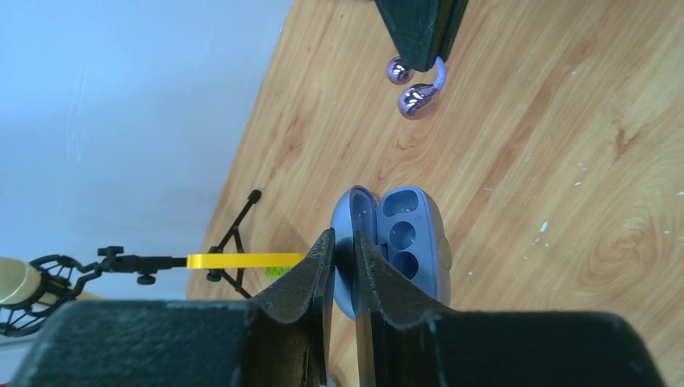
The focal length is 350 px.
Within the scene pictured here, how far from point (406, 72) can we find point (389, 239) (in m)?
0.075

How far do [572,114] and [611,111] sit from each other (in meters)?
0.023

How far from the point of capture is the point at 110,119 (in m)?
0.500

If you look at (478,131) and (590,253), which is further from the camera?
(478,131)

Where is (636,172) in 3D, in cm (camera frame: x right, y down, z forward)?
(18.6, -1.6, 22.3)

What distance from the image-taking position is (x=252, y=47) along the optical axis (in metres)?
0.557

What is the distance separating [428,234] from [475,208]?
16.7 cm

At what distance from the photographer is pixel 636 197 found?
0.726 ft

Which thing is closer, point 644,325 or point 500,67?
point 644,325

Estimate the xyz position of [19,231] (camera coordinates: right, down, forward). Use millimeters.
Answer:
(-487, 52, 512)

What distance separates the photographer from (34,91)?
43.8cm

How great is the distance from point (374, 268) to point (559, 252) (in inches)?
8.19

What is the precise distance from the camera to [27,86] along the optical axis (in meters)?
0.432

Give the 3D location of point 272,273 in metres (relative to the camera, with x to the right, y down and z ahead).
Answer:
(-0.106, 0.107, 0.485)

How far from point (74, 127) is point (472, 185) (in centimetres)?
52.8

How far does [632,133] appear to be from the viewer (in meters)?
0.226

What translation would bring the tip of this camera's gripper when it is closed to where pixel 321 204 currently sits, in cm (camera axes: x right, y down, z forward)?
(-3.3, -0.8, 29.7)

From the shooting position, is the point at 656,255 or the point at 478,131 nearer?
the point at 656,255

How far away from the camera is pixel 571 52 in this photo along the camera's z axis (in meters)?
0.257

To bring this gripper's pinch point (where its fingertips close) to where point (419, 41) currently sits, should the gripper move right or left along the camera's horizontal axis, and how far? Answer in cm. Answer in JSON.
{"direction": "right", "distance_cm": 3.0}

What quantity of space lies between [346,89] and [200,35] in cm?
24.8

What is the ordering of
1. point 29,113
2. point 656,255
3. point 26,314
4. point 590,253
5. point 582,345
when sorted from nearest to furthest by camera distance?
point 582,345
point 656,255
point 590,253
point 26,314
point 29,113

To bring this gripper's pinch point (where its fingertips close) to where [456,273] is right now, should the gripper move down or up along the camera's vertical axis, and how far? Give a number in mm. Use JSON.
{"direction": "down", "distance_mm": 50}

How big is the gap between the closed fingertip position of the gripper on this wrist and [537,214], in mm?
184

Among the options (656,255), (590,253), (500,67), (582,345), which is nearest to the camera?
(582,345)

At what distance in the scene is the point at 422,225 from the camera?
0.153m

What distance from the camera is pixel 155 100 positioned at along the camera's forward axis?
51.9 centimetres
